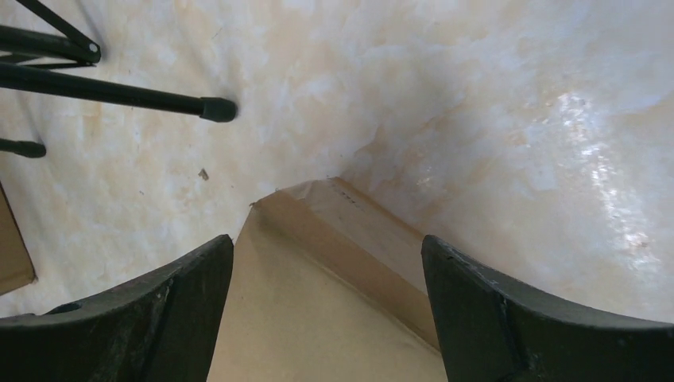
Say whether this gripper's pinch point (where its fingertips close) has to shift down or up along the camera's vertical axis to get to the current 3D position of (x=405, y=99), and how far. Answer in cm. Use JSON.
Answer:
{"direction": "up", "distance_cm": 7.9}

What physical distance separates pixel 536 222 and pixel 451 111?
82 millimetres

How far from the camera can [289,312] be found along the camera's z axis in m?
0.159

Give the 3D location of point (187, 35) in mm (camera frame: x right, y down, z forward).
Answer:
(-120, -126, 273)

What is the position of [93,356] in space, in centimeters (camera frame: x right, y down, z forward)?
(-4.4, 2.9, 6.1)

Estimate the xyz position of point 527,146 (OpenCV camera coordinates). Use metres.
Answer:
(0.108, -0.027, 0.193)

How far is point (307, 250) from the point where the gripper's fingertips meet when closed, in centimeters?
1.0

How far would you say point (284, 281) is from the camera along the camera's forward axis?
157 millimetres

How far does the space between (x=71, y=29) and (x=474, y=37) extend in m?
0.317

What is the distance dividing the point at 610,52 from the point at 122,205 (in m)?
0.406

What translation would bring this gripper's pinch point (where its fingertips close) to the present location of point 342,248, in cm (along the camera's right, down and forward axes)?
(0.6, 0.4, 0.6)

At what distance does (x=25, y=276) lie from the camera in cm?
43.4

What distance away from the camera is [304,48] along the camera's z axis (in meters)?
0.236

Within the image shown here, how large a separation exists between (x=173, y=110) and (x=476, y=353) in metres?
0.231

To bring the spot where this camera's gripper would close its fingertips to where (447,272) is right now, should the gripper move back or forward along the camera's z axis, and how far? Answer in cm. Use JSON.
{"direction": "back", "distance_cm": 3.3}

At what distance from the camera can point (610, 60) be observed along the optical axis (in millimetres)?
171

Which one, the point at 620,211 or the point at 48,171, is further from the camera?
the point at 48,171

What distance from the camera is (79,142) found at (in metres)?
0.353

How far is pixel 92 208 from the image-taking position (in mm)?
368

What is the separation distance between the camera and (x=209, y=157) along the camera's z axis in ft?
0.945

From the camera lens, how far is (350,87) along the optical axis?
8.96 inches

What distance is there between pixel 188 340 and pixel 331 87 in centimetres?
18.0

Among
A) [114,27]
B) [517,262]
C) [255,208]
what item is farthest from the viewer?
[114,27]

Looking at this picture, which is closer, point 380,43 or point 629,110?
point 629,110

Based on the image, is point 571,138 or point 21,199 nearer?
point 571,138

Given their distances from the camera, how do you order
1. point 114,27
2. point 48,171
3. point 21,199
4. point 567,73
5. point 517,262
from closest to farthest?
point 567,73, point 517,262, point 114,27, point 48,171, point 21,199

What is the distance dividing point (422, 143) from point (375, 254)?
0.088m
